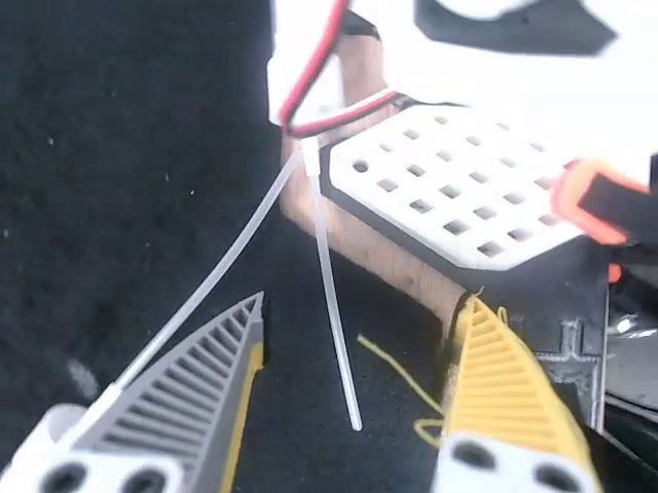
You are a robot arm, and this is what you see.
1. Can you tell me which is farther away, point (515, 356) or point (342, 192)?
Point (342, 192)
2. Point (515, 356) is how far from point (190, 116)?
12.9 centimetres
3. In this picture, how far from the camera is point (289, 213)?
16.0 centimetres
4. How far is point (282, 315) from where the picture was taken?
15.4 centimetres
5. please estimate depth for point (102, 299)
16.0 centimetres
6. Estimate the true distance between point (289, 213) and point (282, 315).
3.5 centimetres
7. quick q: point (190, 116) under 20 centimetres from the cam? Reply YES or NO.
YES
